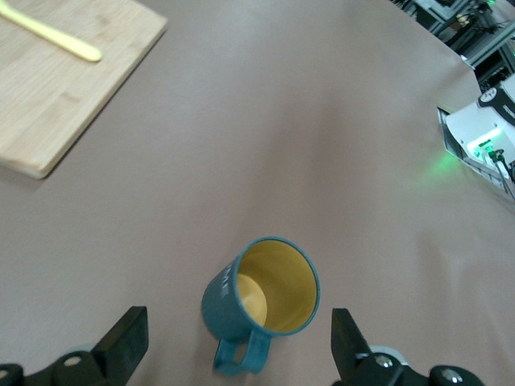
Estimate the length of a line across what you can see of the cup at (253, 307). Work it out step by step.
Real size ≈ 11.6 cm
Opposite edges: (219, 341), (307, 255)
Size in the image = √((307 - 219)² + (341 - 255)²) = 123 px
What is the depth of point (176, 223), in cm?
34.7
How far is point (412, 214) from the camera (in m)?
0.563
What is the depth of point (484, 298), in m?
0.535
